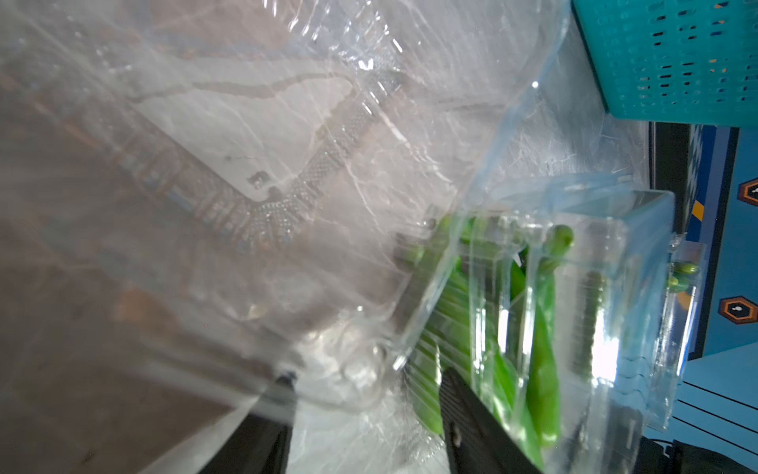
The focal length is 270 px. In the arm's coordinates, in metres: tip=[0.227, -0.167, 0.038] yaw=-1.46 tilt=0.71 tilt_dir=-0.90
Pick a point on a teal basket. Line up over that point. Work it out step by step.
Teal basket: at (672, 51)
Spot straight below the gripper: (336, 351)
Offset right in the picture ≈ 0.249 m
Offset up in the picture ≈ 0.160 m
Picture right, in the arm's axes = (cos(yaw), sin(yaw)) = (cos(-1.46), sin(-1.46)) = (0.111, -0.994)
Picture up, in the arm's axes = (-sin(yaw), cos(yaw)) = (0.994, 0.111)
Move = offset right · picture right + offset up · picture up = 0.249 · (0.111, -0.994) + 0.160 · (0.994, 0.111) = (0.187, -0.230) m
Target = tip + move = (0.227, -0.167) + (0.187, -0.230) = (0.414, -0.397) m
Length of the move = √(0.187² + (-0.230)²) = 0.296 m
Already lined up (within 0.02 m)? 0.296 ≥ 0.02, so no
